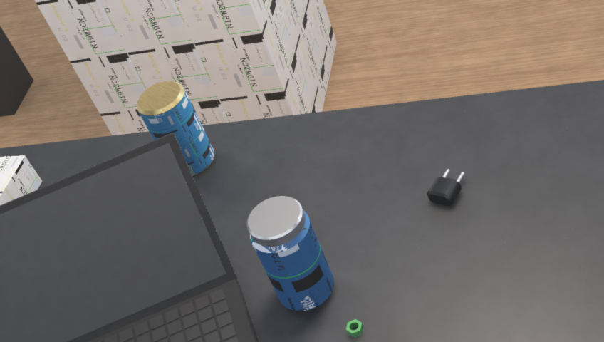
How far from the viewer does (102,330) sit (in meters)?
1.06

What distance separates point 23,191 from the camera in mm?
1287

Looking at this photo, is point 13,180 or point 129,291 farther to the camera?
point 13,180

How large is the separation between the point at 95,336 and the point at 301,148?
1.186 feet

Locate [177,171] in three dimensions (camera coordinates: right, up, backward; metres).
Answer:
(-0.142, 0.000, -1.048)

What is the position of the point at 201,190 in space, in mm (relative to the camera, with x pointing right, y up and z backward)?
(-133, -26, -1213)

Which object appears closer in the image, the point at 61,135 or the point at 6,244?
the point at 6,244

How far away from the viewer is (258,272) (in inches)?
42.51

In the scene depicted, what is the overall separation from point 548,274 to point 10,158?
0.76 metres

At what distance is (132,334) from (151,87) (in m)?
0.33

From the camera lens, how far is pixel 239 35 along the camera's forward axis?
2.19 m

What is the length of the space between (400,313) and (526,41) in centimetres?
174.9

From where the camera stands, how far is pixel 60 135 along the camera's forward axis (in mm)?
2890

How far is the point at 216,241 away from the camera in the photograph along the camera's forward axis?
1.06 m

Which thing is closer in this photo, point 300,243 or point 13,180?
point 300,243

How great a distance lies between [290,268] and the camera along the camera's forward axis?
3.160 ft

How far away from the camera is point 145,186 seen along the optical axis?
3.435ft
